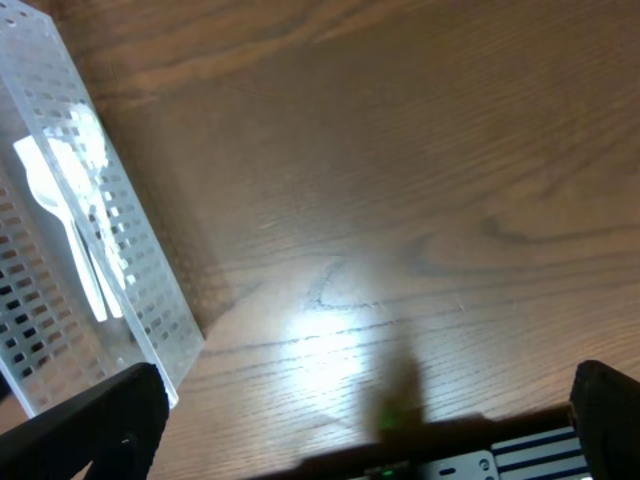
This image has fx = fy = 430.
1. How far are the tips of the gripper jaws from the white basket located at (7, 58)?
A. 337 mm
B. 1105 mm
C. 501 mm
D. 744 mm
A
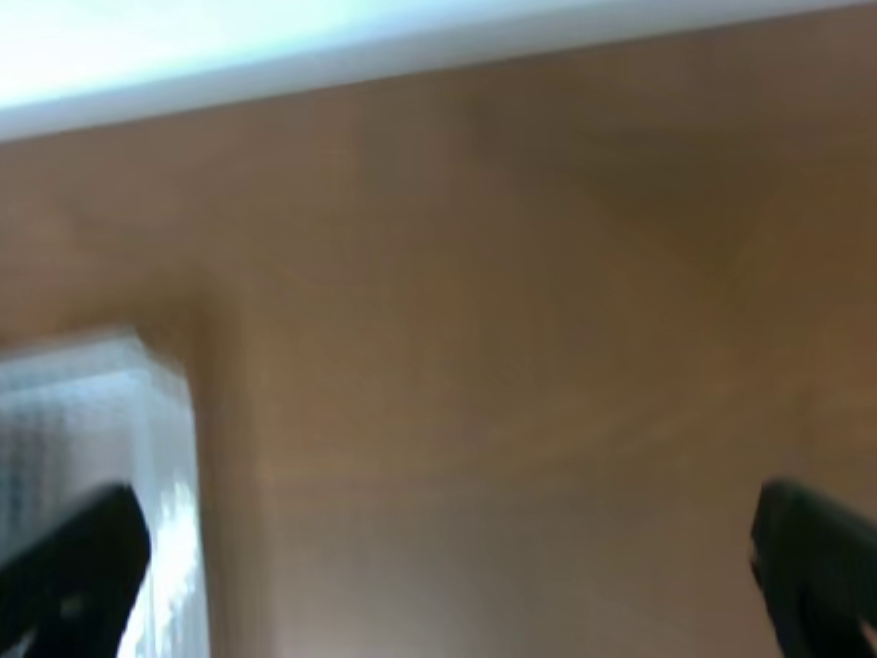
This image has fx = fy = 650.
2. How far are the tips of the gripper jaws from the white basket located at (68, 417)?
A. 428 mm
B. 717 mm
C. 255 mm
A
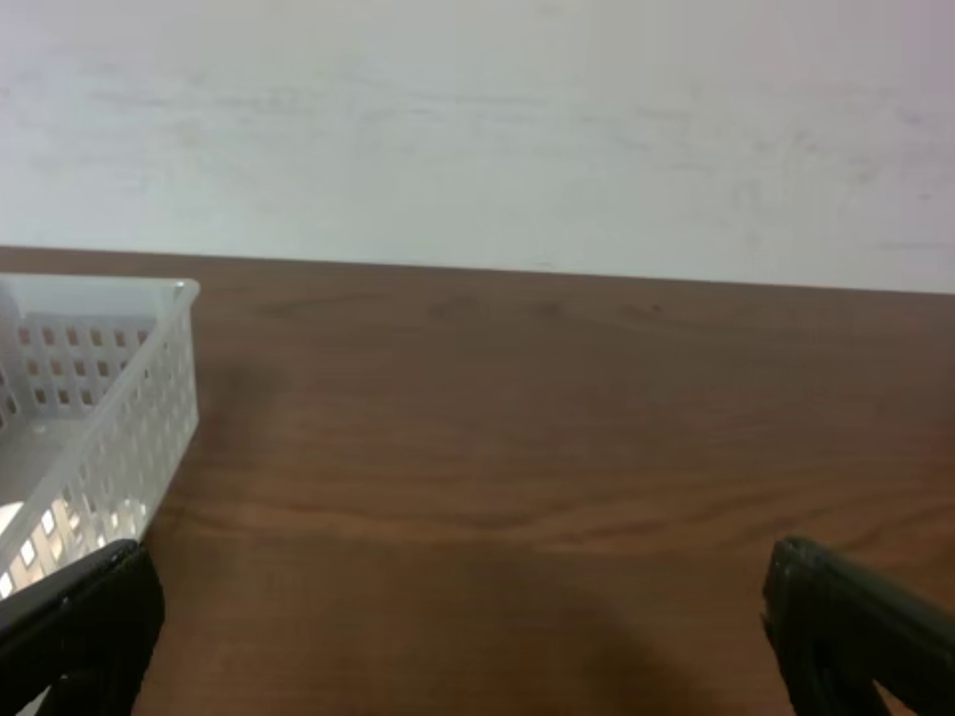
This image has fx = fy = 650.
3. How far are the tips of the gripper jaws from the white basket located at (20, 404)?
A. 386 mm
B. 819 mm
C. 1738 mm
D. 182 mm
A
